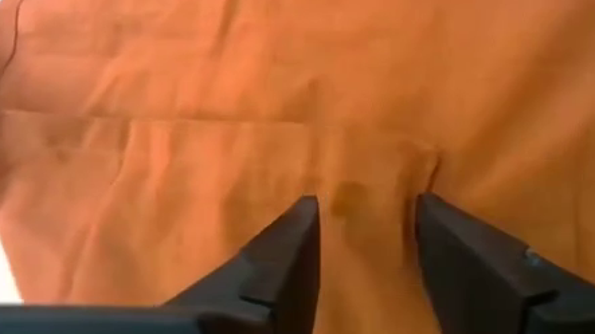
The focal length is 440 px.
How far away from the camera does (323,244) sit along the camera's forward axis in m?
0.120

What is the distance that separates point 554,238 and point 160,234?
0.113 metres

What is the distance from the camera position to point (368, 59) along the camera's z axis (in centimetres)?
12.7

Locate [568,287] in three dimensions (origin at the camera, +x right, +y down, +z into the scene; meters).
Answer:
(0.039, 0.017, 0.060)

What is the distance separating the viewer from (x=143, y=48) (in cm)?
16.2

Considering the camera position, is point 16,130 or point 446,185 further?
point 16,130

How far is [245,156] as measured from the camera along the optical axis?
13.5 centimetres

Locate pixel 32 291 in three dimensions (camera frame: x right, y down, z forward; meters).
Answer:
(-0.093, 0.044, 0.161)

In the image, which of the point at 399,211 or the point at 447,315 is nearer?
the point at 447,315

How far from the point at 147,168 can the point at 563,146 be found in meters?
0.125

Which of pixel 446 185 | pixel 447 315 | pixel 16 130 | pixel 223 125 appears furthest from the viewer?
pixel 16 130

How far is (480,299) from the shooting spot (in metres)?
0.071

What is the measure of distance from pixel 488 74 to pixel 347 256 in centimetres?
6.2

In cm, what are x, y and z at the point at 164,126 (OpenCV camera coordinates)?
(-4.5, -1.4, 15.0)

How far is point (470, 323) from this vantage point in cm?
7.6

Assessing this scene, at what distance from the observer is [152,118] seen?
0.156m

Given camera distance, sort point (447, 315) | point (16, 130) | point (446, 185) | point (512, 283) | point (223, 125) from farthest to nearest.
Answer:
1. point (16, 130)
2. point (223, 125)
3. point (446, 185)
4. point (447, 315)
5. point (512, 283)

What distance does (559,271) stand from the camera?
0.213 ft

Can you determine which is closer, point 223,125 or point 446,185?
point 446,185

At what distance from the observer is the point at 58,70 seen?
175 mm

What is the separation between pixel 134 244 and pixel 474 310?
0.110 meters

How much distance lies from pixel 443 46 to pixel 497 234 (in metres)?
0.060

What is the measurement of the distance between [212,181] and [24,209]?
0.081m
